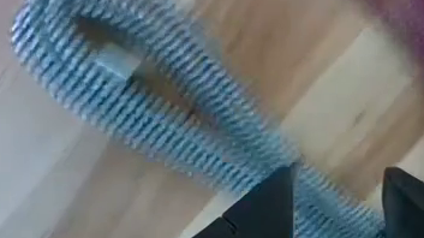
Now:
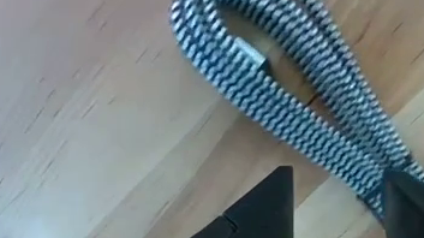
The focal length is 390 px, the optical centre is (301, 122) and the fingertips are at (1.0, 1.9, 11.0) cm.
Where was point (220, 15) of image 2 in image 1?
[75, 32]
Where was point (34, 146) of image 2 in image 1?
out of view
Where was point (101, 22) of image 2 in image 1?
out of view
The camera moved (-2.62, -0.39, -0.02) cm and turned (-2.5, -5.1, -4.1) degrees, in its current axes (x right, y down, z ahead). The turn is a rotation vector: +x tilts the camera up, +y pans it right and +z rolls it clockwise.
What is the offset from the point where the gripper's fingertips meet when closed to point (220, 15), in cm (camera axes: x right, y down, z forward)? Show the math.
Same point in image 1: (75, 32)
Lens distortion: small
With the camera's turn undone = (75, 32) rotated by (2.5, 5.1, 4.1) degrees = (124, 4)
Parallax in x = 124 - 220 = -96 px
Pixels from centre = 124 - 301 = -177 px
Depth = (focal length * move right - pixels from centre * move ahead) / parallax = (390 * (-2.62) - (-177) * (-0.02)) / (-96) = (-1021.8 - 3.54) / (-96) = -1025.34 / (-96) = 10.7 cm
Right of the camera = (x - centre x) * depth / focal length = (220 - 301) * 10.7 / 390 = -2.2 cm
Down from the camera = (y - centre y) * depth / focal length = (15 - 122) * 10.7 / 390 = -2.9 cm
Offset = (right, down, depth) - fingertips = (-2.2, -2.9, 10.7) - (1.0, 1.9, 11.0) = (-3.2, -4.8, -0.3) cm
Between the fingers? no
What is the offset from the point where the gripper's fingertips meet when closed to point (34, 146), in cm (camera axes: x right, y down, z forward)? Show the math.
Same point in image 1: out of view, so can't triangulate
Depth ~ 11.7 cm
Right of the camera = (x - centre x) * depth / focal length = (34 - 301) * 11.7 / 390 = -8.0 cm
Down from the camera = (y - centre y) * depth / focal length = (146 - 122) * 11.7 / 390 = 0.7 cm
Offset = (right, down, depth) - fingertips = (-8.0, 0.7, 11.7) - (1.0, 1.9, 11.0) = (-9.0, -1.2, 0.7) cm
Between the fingers? no
